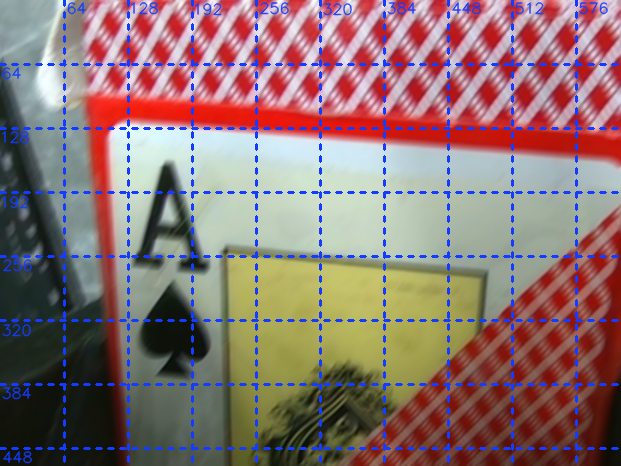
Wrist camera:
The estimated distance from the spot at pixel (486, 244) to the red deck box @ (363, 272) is 15 mm.
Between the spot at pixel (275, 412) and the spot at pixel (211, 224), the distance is 26 mm.
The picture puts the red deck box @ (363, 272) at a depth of 81 mm.
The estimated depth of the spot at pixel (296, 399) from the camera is 89 mm.
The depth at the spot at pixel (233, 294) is 86 mm.
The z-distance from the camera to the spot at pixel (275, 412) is 90 mm.
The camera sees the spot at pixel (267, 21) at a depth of 75 mm.
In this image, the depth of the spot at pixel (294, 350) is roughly 87 mm.
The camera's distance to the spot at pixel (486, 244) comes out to 77 mm.
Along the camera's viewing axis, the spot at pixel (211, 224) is 84 mm out.
